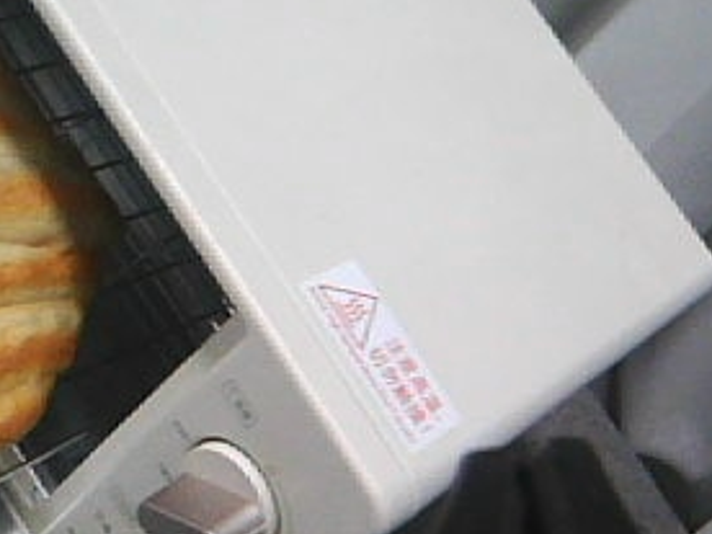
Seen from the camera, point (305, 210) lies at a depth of 14.4 inches.
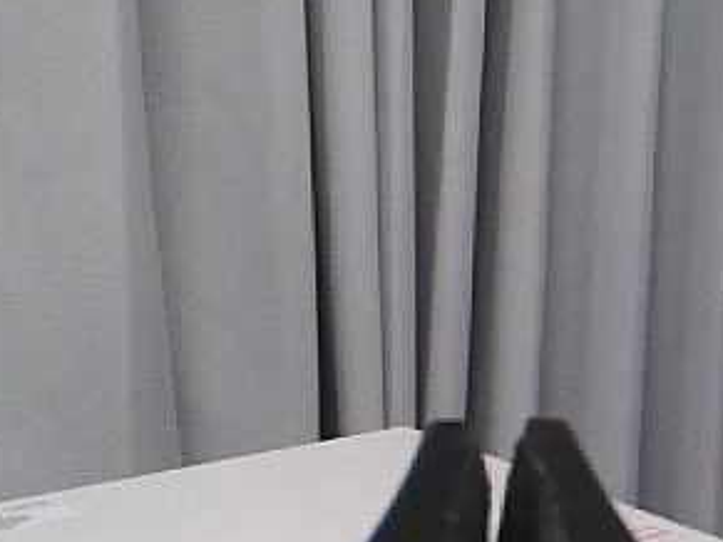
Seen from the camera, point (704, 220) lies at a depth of 36.8 inches.
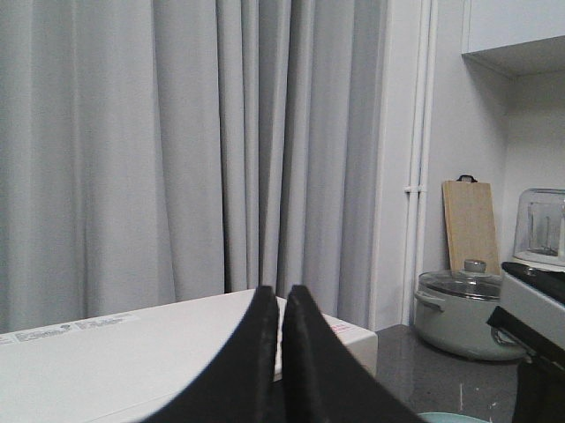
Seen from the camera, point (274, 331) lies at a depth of 3.5 inches.
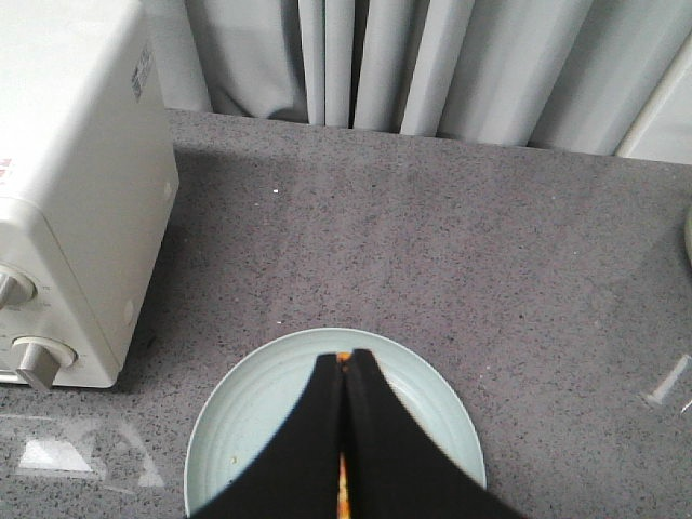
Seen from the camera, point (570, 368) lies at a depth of 17.7 inches.
